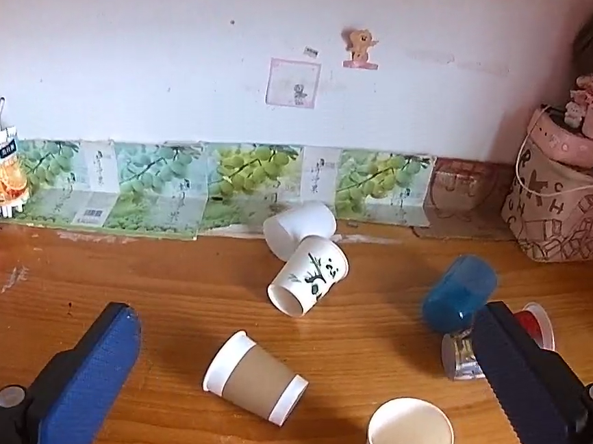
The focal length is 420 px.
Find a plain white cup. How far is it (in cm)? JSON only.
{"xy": [306, 220], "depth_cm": 57.0}
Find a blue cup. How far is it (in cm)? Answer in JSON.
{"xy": [470, 282], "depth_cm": 48.9}
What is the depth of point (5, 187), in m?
0.553
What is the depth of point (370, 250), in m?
0.613
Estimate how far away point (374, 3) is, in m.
0.534
